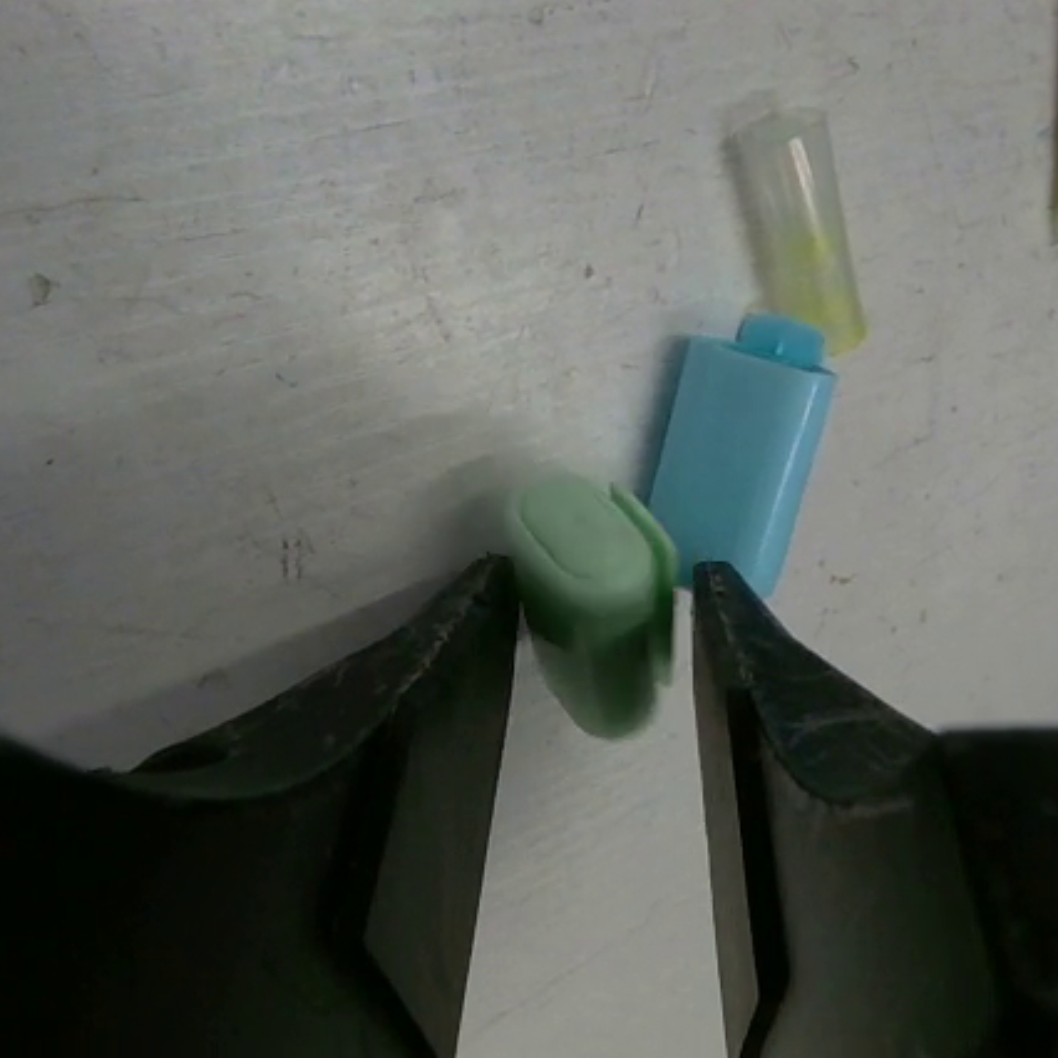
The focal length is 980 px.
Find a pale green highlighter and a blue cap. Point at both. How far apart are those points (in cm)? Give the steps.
Pale green highlighter: pixel (594, 560), depth: about 13.8 cm
Blue cap: pixel (748, 413), depth: about 14.8 cm
Difference in the image plane: about 3.1 cm
Depth difference = 14.8 - 13.8 = 1.0 cm
Total distance = sqrt(difference in the image plane^2 + depth difference^2) = sqrt(3.1^2 + 1.0^2) = 3.3 cm
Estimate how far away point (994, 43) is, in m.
0.173
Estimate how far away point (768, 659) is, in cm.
10.1
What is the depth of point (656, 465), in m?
0.162
